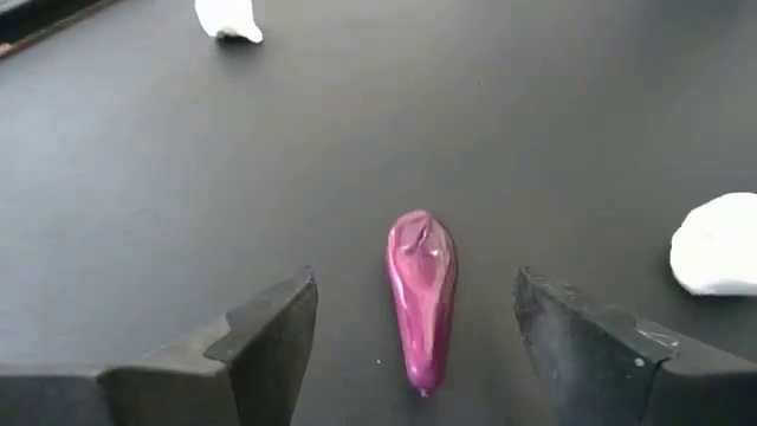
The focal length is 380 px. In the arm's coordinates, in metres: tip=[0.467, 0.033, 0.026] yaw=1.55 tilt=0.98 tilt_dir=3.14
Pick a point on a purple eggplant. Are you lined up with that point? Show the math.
Purple eggplant: at (421, 295)
Spot straight below the gripper: (416, 293)
Error right in the picture ≈ 0.001 m
Error up in the picture ≈ -0.001 m
Picture right, in the arm's axes = (cos(yaw), sin(yaw)) = (cos(1.55), sin(1.55)) = (0.021, 1.000)
Picture up, in the arm's axes = (-sin(yaw), cos(yaw)) = (-1.000, 0.021)
Move = error right · picture right + error up · picture up = 0.001 · (0.021, 1.000) + (-0.001) · (-1.000, 0.021) = (0.001, 0.001) m
Target = tip + move = (0.467, 0.033) + (0.001, 0.001) = (0.468, 0.034) m
Distance to move = √(0.001² + 0.001²) = 0.001 m
Lined up (within 0.02 m)? 0.001 < 0.02, so yes
